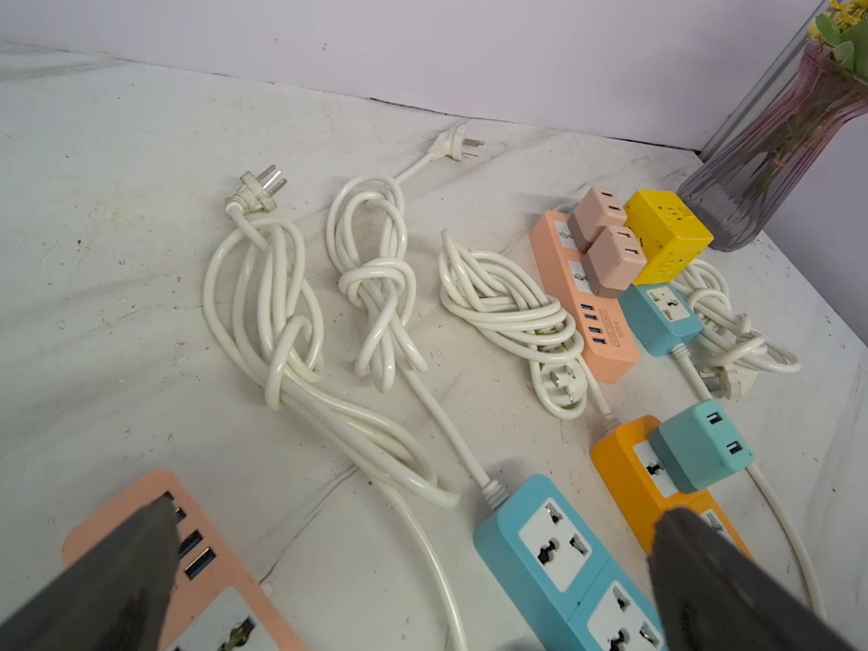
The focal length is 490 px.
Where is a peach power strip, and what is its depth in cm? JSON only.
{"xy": [610, 347], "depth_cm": 39.1}
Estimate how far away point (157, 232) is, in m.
0.354
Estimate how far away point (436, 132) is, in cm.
57.4
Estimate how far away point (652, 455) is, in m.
0.334
